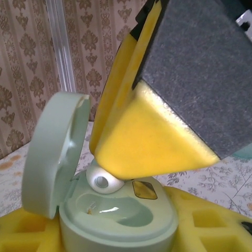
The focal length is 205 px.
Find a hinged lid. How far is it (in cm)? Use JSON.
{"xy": [51, 152], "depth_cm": 5.0}
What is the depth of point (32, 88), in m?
0.687
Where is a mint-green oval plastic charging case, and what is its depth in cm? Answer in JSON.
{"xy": [121, 212], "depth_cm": 7.0}
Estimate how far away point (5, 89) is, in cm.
59.2
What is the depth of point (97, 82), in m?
0.788
